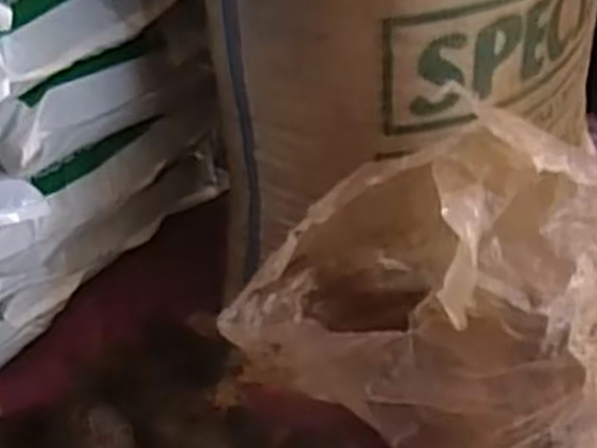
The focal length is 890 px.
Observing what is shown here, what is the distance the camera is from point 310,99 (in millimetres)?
696

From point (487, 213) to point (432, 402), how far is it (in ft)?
0.49

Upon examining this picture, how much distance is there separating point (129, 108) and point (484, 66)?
0.32 m

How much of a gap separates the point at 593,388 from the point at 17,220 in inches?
19.18

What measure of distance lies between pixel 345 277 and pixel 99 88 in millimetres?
267

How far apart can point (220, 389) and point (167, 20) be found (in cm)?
35.2

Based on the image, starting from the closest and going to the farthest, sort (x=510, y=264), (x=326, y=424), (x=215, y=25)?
(x=510, y=264) → (x=215, y=25) → (x=326, y=424)

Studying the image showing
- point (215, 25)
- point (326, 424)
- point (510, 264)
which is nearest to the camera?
point (510, 264)

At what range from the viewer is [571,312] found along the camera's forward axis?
657 millimetres

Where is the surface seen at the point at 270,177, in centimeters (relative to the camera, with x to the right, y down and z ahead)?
(-2.5, -3.8, 76.6)

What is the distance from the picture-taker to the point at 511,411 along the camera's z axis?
0.69 meters

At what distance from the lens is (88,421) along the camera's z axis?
703mm

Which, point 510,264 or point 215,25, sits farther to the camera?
point 215,25

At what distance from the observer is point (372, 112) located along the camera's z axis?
696 millimetres

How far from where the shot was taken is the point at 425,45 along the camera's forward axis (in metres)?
0.67

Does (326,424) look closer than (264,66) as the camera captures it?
No

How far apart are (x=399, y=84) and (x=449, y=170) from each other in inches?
3.49

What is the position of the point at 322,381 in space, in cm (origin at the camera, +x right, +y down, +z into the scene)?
(1.9, 12.7, 71.4)

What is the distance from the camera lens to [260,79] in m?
0.71

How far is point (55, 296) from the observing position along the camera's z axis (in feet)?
2.77

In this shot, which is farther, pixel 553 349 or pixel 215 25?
pixel 215 25

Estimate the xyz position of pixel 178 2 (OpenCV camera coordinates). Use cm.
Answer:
(-11.0, -19.9, 83.5)

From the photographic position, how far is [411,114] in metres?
0.70
